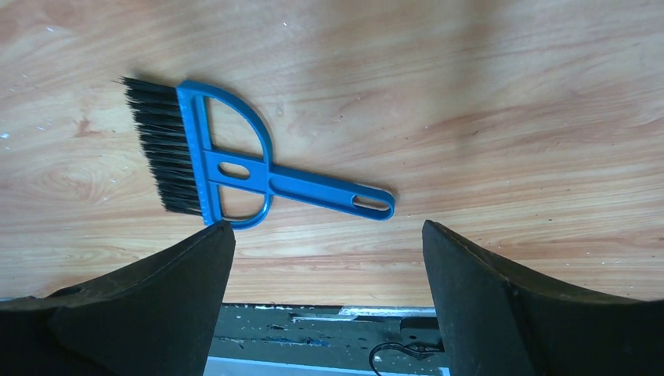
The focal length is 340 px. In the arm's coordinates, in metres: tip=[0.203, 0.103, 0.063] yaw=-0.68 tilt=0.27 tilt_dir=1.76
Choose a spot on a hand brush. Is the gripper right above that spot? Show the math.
Hand brush: pixel (183, 156)
Going straight down, the gripper lands at: (338, 158)
Offset right in the picture ≈ -0.096 m
Offset up in the picture ≈ -0.008 m
Picture right, in the arm's axes = (cos(yaw), sin(yaw)) = (cos(-0.68), sin(-0.68)) = (0.778, -0.629)
Picture up, in the arm's axes = (-sin(yaw), cos(yaw)) = (0.629, 0.778)
Move = offset right * picture right + offset up * picture up = -0.096 * (0.778, -0.629) + (-0.008) * (0.629, 0.778) = (-0.080, 0.054) m
Target = tip + move = (0.203, 0.103) + (-0.080, 0.054) = (0.123, 0.157) m
Distance to move = sqrt((-0.080)^2 + 0.054^2) = 0.097 m
Lined up (within 0.02 m)? 0.097 >= 0.02, so no
